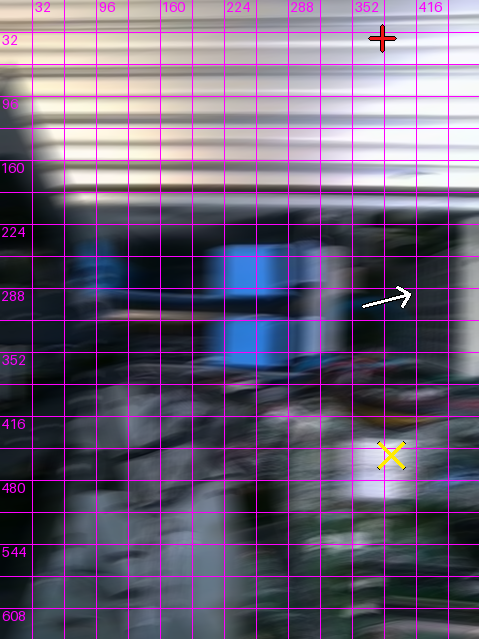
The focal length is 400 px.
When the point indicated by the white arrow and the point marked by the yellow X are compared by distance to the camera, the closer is the point indicated by the white arrow.
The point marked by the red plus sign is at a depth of 31.1 cm.
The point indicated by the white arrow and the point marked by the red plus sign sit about 23.6 cm from each other.
